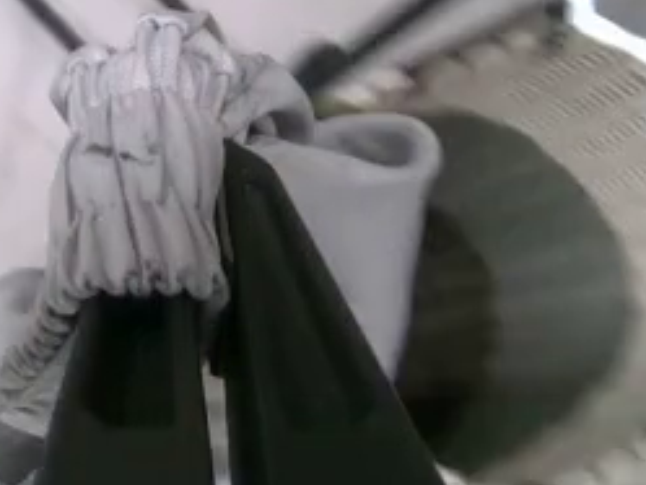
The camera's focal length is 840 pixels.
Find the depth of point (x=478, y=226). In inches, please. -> ~38.3 in.
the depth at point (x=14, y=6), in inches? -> ~37.1 in.
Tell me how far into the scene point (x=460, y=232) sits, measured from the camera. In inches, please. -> ~38.9 in.
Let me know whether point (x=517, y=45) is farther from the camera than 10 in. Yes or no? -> Yes.
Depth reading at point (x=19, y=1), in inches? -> ~37.2 in.
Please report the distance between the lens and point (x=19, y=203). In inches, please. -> ~35.6 in.
